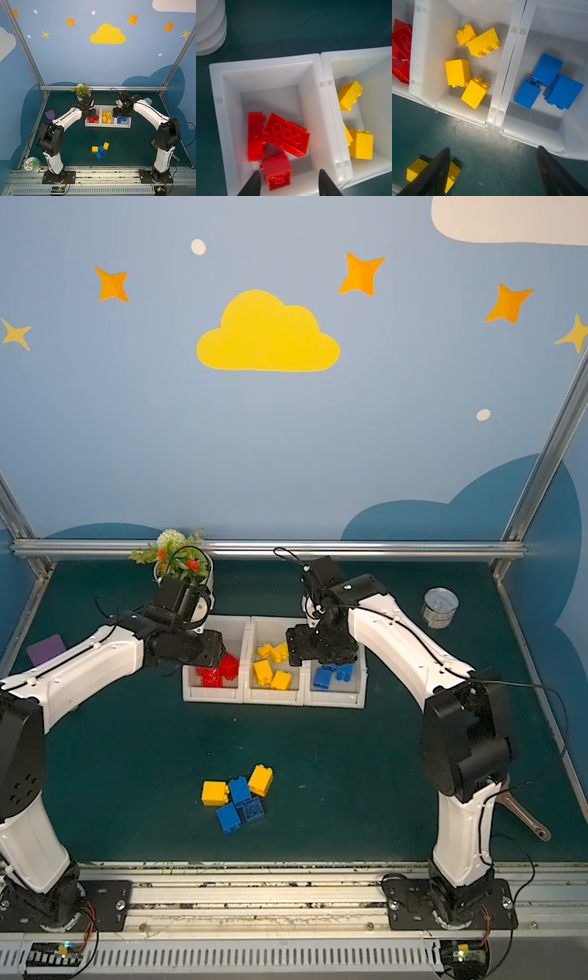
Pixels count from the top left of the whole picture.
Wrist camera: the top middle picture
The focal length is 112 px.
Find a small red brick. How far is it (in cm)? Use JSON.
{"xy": [277, 171], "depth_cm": 14.6}
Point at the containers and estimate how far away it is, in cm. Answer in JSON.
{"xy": [264, 63], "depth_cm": 12.3}
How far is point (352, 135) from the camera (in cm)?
18.9
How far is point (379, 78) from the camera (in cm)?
17.2
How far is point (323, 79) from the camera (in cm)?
13.2
